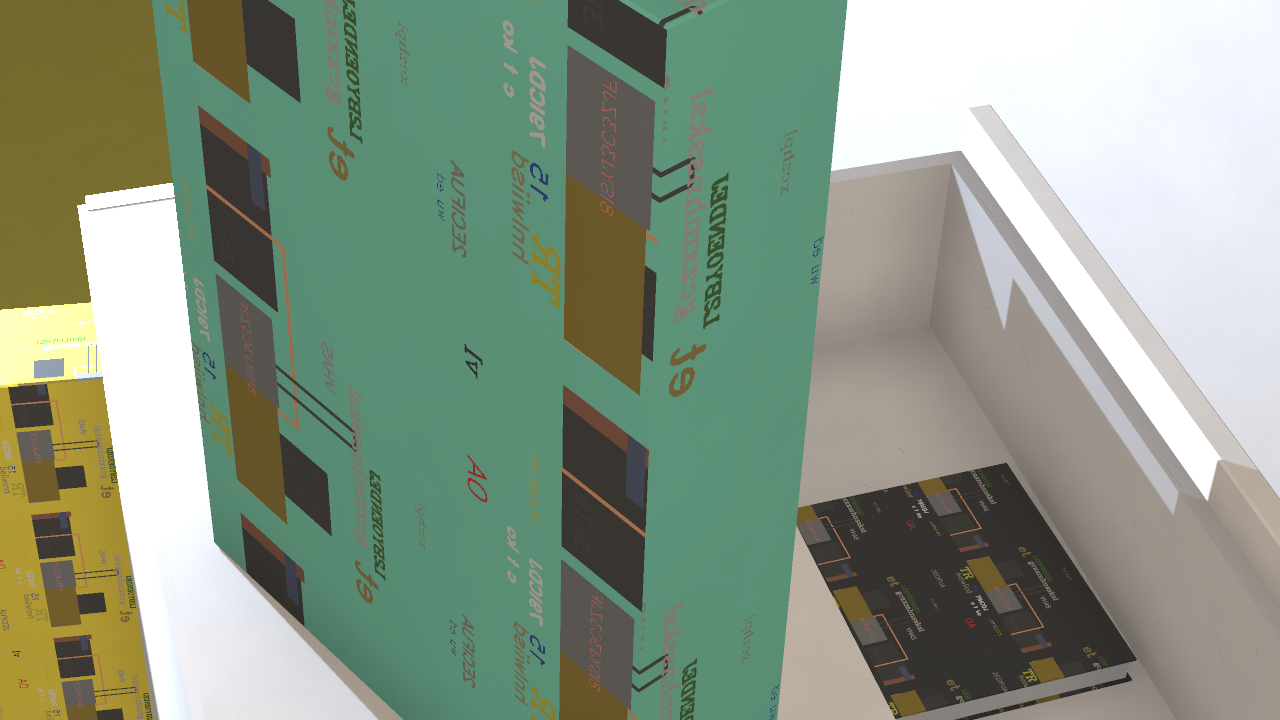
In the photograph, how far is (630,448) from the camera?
580mm

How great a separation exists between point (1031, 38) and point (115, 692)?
0.591 m

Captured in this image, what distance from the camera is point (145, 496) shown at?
2.706ft

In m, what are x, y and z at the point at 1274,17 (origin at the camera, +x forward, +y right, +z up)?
(1.194, 0.311, 0.168)

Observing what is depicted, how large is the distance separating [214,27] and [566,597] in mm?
179

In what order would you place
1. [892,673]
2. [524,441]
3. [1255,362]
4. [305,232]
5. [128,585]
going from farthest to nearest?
[1255,362], [128,585], [892,673], [305,232], [524,441]

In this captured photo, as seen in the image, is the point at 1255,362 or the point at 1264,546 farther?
the point at 1255,362

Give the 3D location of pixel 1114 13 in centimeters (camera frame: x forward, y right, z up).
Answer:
(126.8, 24.7, 18.1)

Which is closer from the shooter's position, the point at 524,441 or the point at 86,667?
the point at 524,441

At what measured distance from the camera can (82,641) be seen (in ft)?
3.745

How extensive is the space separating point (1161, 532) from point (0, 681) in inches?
21.99

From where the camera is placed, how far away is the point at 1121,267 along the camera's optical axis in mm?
1345

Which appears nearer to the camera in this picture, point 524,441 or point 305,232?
point 524,441

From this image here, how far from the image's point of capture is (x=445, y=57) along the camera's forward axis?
1.868 feet

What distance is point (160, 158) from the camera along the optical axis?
2.946m

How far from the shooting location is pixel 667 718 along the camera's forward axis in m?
0.646

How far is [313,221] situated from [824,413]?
1.433ft

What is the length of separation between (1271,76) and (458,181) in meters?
0.724

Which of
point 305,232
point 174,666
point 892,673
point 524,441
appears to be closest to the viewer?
point 524,441

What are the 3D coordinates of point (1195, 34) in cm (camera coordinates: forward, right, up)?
(123.5, 28.2, 16.5)

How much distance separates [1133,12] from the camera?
1.258m

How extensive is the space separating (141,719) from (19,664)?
0.229 feet

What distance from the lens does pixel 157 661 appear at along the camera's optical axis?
95.3 cm
